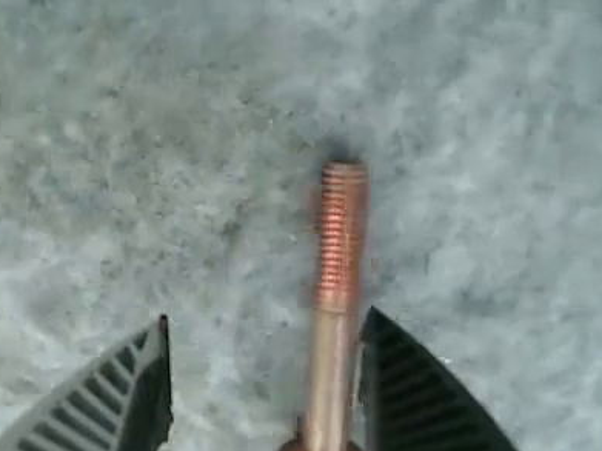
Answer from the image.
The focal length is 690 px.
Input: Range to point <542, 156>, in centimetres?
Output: 13.5 cm.
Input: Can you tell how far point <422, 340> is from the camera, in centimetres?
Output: 14.6 cm.
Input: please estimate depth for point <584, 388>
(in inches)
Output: 6.0 in.
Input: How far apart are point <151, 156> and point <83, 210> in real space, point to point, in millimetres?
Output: 18 mm.
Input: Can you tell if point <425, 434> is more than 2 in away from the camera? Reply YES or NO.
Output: YES.
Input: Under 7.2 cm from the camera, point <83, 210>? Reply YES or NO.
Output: NO.
